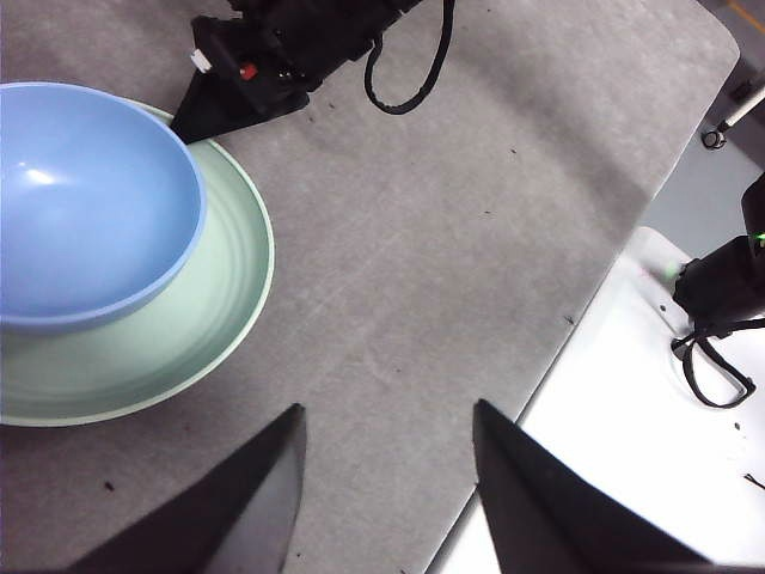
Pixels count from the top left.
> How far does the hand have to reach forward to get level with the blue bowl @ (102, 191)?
About 18.6 cm, forward only.
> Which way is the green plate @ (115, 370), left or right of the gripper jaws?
Hmm, left.
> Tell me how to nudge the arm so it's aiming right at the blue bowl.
You'd go 15.6 cm to the left and 1.7 cm up.
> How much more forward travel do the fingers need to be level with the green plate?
Around 14.7 cm to go.
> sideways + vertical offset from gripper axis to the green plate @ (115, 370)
The alignment correction needed for the green plate @ (115, 370) in the tool frame is 14.5 cm to the left and 6.9 cm down.
